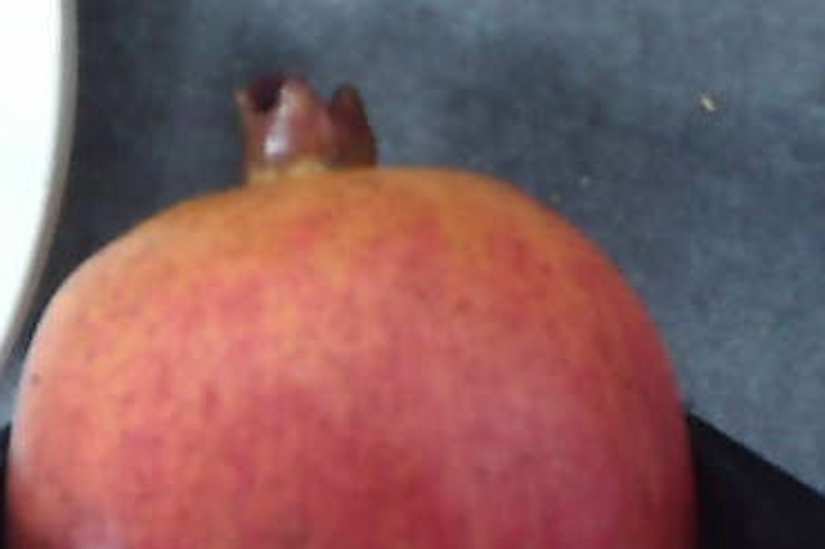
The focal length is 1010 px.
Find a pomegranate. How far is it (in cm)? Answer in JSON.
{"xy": [355, 494], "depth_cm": 8.4}
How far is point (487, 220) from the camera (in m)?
0.101
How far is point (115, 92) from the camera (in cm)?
16.0
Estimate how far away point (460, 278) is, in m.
0.094
